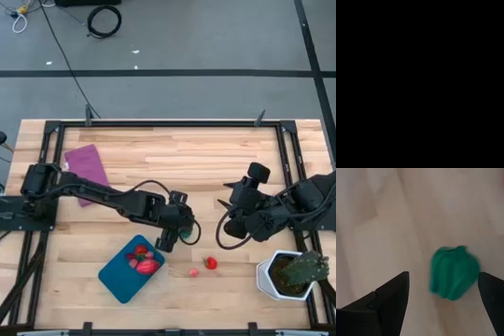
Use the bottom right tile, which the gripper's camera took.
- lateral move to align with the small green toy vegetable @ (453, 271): Right by 11 millimeters
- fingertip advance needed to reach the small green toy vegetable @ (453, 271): 29 millimeters
